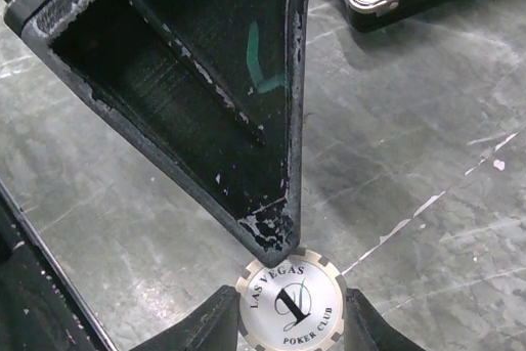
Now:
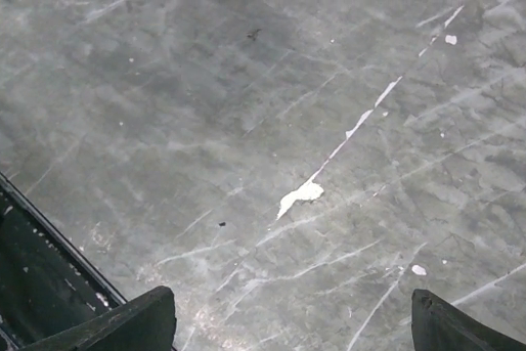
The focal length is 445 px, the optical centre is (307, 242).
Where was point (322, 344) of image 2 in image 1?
out of view
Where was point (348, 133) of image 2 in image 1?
[382, 238]
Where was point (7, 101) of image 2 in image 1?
[38, 131]
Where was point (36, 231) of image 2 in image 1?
[44, 273]
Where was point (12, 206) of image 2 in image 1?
[24, 241]
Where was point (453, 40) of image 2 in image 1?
[501, 166]
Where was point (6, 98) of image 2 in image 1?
[37, 127]
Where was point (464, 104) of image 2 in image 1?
[501, 233]
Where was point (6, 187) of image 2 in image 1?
[21, 220]
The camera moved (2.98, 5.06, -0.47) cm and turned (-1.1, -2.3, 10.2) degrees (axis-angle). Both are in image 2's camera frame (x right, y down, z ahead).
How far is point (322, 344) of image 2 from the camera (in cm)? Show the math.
Match in image 1: out of view, so can't triangulate
Estimated depth ≈ 26.2 cm
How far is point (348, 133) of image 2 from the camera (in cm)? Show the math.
Match in image 1: (382, 238)
Lens distortion: small
Corrected for the turn = (382, 238) rotated by (1.1, 2.3, -10.2) degrees = (398, 215)
Disparity in y = 215 − 133 = 82 px
Pixels from centre = 215 − 242 = -27 px
Depth = (focal length × move down − pixels from centre × move ahead) / disparity = (445 × 5.06 − (-27) × (-0.47)) / 82 = (2251.7 − 12.69) / 82 = 2239.01 / 82 = 27.3 cm
